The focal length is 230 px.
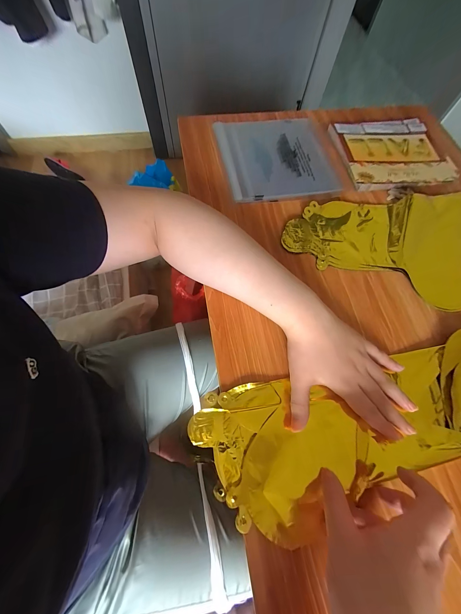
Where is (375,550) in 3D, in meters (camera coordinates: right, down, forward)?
(0.101, 0.171, 0.160)

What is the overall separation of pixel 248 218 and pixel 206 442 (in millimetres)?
318

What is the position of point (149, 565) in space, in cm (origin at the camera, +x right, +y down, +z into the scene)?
(-12.4, 39.0, 34.4)

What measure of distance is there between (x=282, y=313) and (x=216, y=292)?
0.306 feet

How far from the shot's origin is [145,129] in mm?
1390

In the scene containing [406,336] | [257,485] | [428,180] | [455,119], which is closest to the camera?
[257,485]

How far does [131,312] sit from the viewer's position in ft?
1.90

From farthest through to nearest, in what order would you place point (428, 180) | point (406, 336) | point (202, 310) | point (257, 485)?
point (202, 310)
point (428, 180)
point (406, 336)
point (257, 485)

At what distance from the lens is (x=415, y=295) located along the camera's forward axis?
0.33 m

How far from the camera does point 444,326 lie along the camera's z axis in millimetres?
308

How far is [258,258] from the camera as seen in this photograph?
27.0 cm

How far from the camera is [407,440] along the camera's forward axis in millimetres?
256

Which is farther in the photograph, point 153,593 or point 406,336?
point 153,593

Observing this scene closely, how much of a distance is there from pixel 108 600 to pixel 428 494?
44.0 centimetres

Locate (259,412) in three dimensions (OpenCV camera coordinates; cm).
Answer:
(3.2, 11.7, 25.5)

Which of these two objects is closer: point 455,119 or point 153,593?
point 153,593

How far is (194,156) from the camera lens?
19.70 inches

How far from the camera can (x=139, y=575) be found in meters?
0.34

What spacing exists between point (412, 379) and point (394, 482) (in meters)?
0.12

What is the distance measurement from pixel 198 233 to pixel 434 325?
1.099ft

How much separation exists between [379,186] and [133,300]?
0.59 meters

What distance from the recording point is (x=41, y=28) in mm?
959

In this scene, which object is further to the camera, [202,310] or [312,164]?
[202,310]
